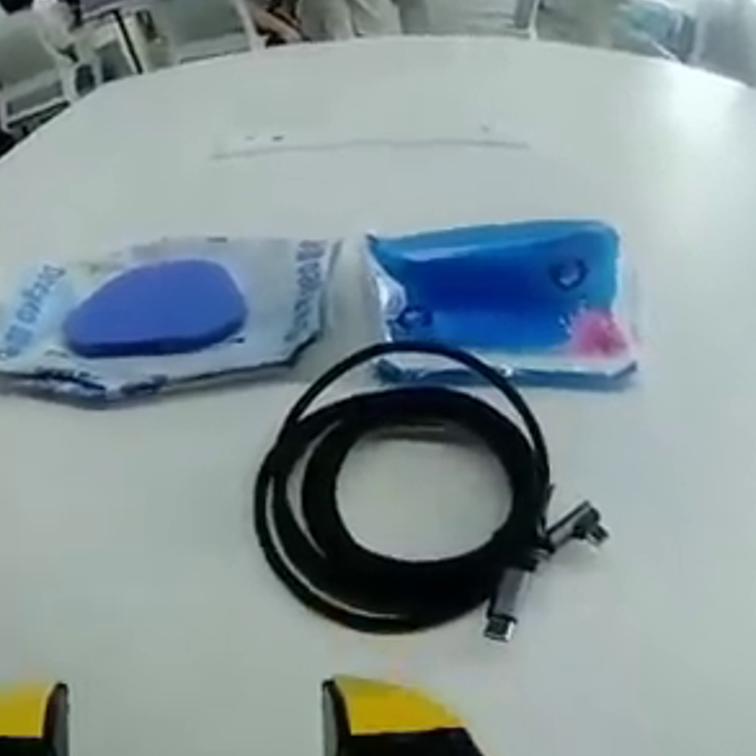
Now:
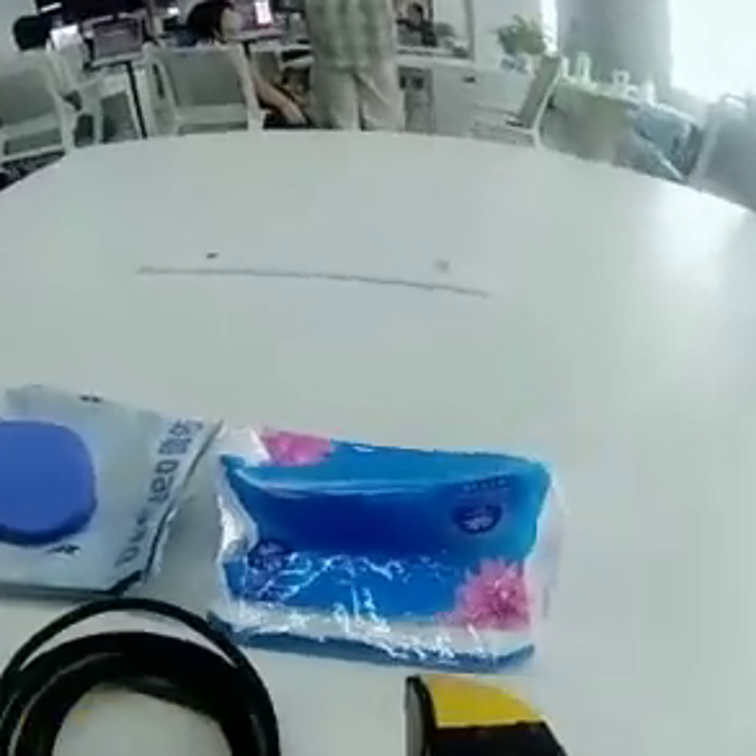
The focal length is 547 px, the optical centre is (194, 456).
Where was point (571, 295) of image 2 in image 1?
[595, 145]
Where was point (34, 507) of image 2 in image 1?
[191, 318]
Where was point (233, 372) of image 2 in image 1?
[330, 212]
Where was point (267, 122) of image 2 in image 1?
[268, 44]
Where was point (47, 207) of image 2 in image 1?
[93, 131]
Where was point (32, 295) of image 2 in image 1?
[112, 191]
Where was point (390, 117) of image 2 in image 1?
[385, 29]
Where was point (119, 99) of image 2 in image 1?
[113, 47]
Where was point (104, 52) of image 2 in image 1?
[90, 5]
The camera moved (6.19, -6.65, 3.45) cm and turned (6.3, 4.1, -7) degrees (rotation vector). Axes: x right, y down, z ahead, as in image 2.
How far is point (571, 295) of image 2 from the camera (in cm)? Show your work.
Match in image 1: (595, 145)
Lens distortion: too large to triangulate
Estimated depth ≈ 34.1 cm
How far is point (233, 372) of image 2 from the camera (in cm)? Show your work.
Match in image 1: (330, 212)
Lens distortion: too large to triangulate
Estimated depth ≈ 32.5 cm
